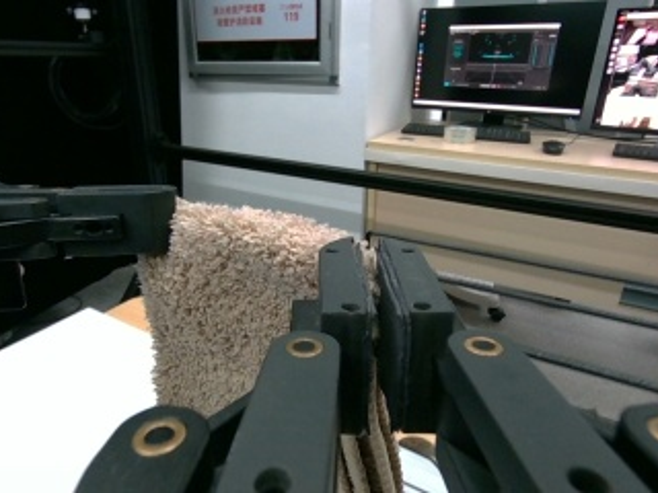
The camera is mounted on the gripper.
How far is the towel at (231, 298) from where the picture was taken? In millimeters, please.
171mm.
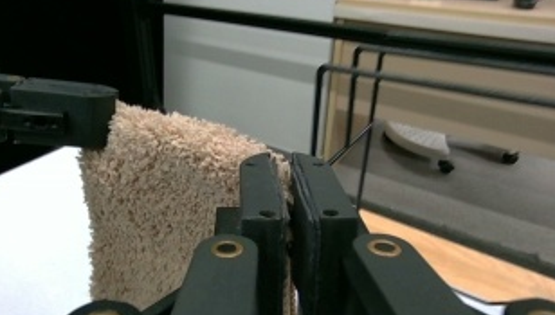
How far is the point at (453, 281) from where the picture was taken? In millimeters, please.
451mm.
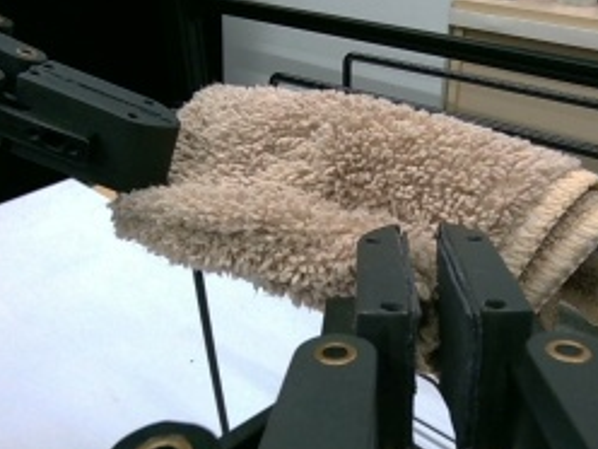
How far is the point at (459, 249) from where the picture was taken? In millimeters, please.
92mm.
